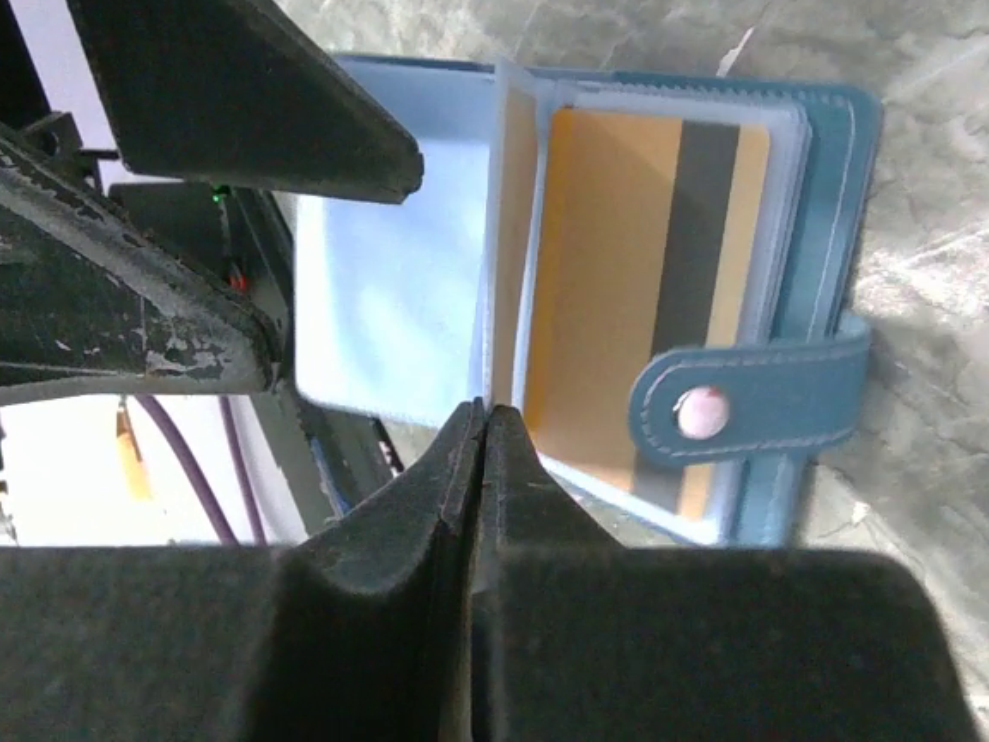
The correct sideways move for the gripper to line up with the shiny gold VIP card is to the right.
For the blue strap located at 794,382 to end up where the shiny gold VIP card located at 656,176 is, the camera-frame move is 0.023 metres left, 0.043 metres up and 0.017 metres forward.
